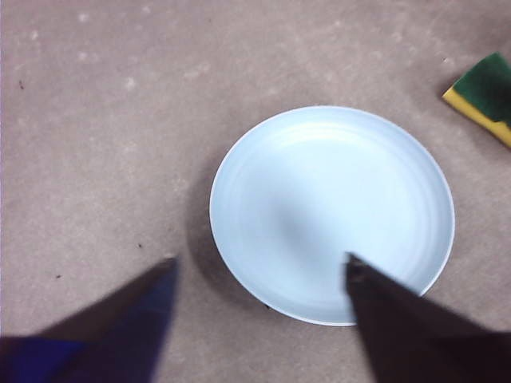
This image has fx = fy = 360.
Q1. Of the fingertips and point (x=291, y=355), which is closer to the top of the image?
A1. The fingertips are closer to the top edge than point (x=291, y=355).

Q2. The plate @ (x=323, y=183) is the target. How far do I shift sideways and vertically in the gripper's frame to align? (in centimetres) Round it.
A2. Move 6 centimetres right and 4 centimetres down.

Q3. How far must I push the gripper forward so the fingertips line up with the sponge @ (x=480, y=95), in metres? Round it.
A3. That'd be 0.24 metres.

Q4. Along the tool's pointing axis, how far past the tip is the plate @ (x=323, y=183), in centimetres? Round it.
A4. 20 centimetres along the approach axis.

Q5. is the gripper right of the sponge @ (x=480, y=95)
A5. nope

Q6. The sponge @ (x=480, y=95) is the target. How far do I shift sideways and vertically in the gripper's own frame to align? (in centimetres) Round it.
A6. It's 21 centimetres right and 4 centimetres up.

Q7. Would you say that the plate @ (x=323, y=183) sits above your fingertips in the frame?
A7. Yep.

